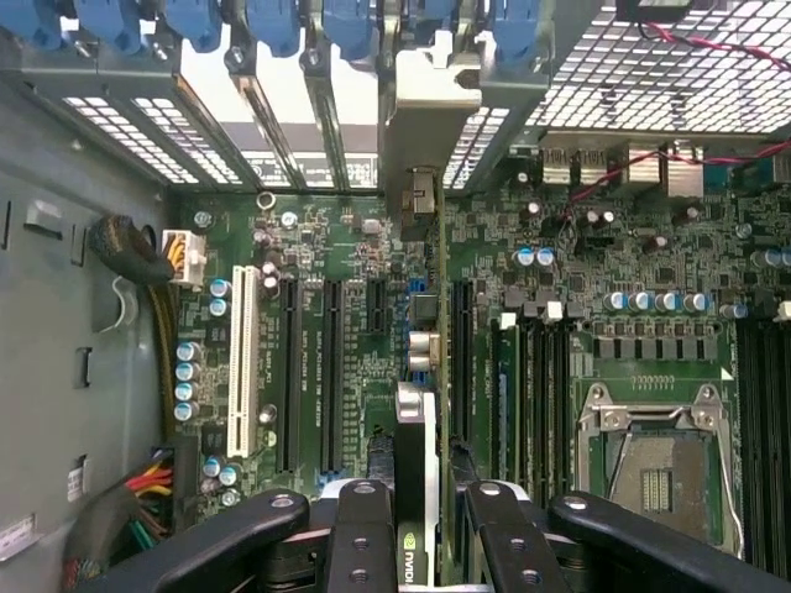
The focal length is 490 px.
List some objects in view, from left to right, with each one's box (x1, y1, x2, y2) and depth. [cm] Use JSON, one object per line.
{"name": "blue silver capacitor", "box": [174, 382, 194, 402], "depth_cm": 22.0}
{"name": "blue silver capacitor", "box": [174, 402, 199, 423], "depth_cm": 21.9}
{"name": "blue silver capacitor", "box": [176, 362, 200, 382], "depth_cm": 22.1}
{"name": "blue silver capacitor", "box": [177, 341, 201, 362], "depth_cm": 22.2}
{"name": "green motherboard", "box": [179, 188, 791, 555], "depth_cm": 23.7}
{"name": "blue silver capacitor", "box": [203, 456, 222, 478], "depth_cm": 21.9}
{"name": "blue silver capacitor", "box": [209, 279, 232, 299], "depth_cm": 22.6}
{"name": "blue silver capacitor", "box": [209, 299, 229, 318], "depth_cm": 22.5}
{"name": "white pci slot", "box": [227, 266, 261, 458], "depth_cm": 22.3}
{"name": "blue plastic clip", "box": [246, 0, 300, 58], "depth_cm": 11.9}
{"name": "black pcie slot", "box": [276, 279, 303, 472], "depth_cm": 22.8}
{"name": "black pcie slot", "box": [320, 280, 345, 473], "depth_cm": 23.2}
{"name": "blue plastic clip", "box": [323, 0, 372, 61], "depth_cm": 11.9}
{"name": "black ram slot", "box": [450, 280, 475, 442], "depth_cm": 23.1}
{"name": "blue plastic clip", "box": [492, 0, 540, 63], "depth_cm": 12.1}
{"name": "blue silver capacitor", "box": [513, 247, 535, 267], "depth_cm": 23.1}
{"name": "blue silver capacitor", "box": [535, 247, 555, 267], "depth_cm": 23.1}

